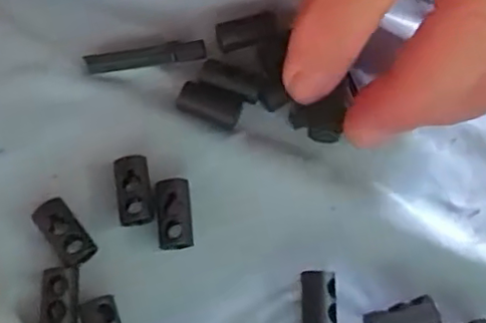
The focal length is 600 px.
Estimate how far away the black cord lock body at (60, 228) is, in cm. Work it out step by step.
Opposite edges: (44, 202), (86, 262)
Real size ≈ 1.9 cm
Size in pixels = sqrt((86 - 44)^2 + (262 - 202)^2) = 73 px
Distance = focal length * real size / size in pixels = 600 * 1.9 / 73 = 15.6 cm
